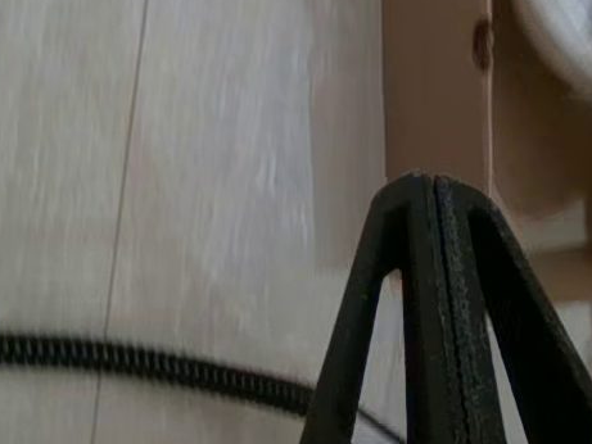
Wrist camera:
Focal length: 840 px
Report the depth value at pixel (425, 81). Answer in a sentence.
The camera is separated from pixel (425, 81) by 50.5 cm.
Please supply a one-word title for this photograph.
Gripper
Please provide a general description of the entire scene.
The view looks down at a pale, wood-grained surface with a dark seam running along it. A black, ribbed tube or cable crosses the lower left, and a black gripper rises from the bottom edge on the right. A brown box-like object with something whitish at its corner occupies the upper right.
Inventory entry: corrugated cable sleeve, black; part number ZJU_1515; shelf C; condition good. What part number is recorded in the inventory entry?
ZJU_1515
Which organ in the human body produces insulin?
Insulin is produced by the pancreas.
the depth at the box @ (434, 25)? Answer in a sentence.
The camera is separated from the box @ (434, 25) by 48.8 cm.
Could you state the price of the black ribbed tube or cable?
The price cannot be determined from the photograph.
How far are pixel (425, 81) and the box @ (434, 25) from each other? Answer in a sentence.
The direct distance between pixel (425, 81) and the box @ (434, 25) works out to 3.5 cm.
